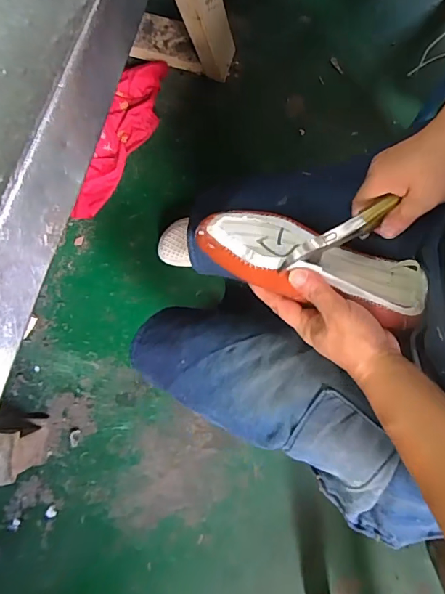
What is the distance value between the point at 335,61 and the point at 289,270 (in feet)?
2.758

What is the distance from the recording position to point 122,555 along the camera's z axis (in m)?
1.063

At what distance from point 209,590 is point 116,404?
0.427 m

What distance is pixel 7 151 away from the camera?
1.138 feet

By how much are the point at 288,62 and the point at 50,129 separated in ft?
2.788

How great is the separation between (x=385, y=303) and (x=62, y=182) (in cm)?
30.2

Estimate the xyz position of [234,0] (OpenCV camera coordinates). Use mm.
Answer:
(30, -787, 1012)

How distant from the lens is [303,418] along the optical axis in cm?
43.0

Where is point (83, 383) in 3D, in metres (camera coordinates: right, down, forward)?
(-0.296, 0.176, 1.082)

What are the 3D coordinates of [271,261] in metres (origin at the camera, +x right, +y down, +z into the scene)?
(0.049, -0.037, 0.399)

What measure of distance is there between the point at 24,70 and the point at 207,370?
33.0 cm

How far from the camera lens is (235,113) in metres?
1.007

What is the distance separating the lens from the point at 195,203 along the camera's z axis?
3.404 feet

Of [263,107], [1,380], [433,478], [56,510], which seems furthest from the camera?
[56,510]

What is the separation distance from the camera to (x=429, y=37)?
3.044 ft

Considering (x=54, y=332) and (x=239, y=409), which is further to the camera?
(x=54, y=332)

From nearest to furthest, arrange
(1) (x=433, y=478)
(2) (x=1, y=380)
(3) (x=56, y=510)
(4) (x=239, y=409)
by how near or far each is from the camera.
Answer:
(1) (x=433, y=478) < (2) (x=1, y=380) < (4) (x=239, y=409) < (3) (x=56, y=510)

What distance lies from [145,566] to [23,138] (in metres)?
0.973

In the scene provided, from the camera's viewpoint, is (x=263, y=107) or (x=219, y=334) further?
(x=263, y=107)

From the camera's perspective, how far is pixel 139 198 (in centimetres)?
106.7

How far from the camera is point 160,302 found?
103.7 cm

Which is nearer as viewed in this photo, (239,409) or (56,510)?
(239,409)

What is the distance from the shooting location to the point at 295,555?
1000 mm
